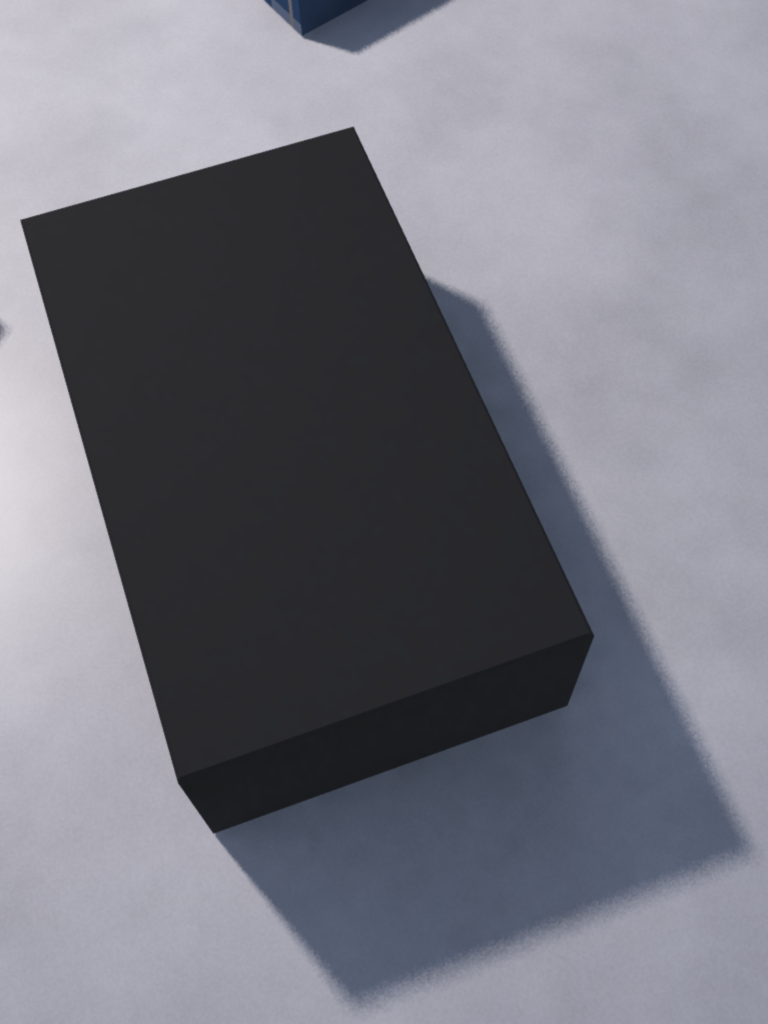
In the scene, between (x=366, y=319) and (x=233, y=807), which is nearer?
(x=233, y=807)

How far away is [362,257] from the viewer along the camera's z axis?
0.962 feet

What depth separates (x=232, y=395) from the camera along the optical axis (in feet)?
0.90

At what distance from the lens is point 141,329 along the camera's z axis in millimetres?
284

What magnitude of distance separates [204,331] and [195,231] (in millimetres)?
31

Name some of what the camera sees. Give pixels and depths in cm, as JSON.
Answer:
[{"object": "box", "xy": [298, 480], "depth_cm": 26.5}]

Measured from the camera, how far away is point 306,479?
0.868ft

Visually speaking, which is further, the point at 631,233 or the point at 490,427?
the point at 631,233

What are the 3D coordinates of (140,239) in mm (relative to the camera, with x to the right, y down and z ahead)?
(-62, -69, 297)

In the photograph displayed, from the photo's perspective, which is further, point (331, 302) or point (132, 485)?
point (331, 302)

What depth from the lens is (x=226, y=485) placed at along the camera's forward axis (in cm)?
26.4

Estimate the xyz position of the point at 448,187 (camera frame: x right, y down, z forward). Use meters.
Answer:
(0.020, -0.101, 0.367)

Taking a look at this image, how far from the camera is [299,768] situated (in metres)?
0.26

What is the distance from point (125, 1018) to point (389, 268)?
0.18 meters

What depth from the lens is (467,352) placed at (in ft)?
1.11

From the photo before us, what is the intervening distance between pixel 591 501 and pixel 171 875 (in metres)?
0.14

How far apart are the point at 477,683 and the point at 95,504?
0.13m

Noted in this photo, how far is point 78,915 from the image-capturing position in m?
0.27
